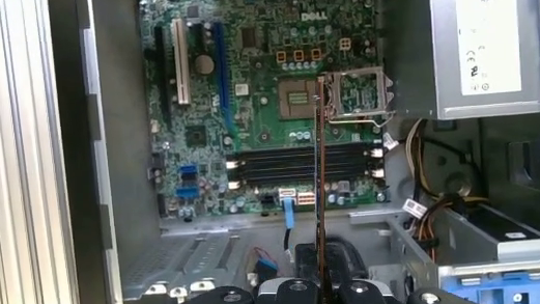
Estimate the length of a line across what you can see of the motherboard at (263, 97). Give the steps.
Physical size ≈ 24.3 cm
Edges: (148, 105), (379, 90)
Size in pixels = √((379 − 148)² + (105 − 90)²) = 231 px
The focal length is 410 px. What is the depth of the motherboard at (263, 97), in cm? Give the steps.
Depth = focal length × physical size ÷ size in pixels = 410 × 24.3 ÷ 231 = 43.1 cm
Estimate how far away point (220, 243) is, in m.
0.406
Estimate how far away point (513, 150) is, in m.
0.296
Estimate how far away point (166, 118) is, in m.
0.429
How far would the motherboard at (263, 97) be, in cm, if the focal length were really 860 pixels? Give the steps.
Depth = focal length × physical size ÷ size in pixels = 860 × 24.3 ÷ 231 = 90.5 cm
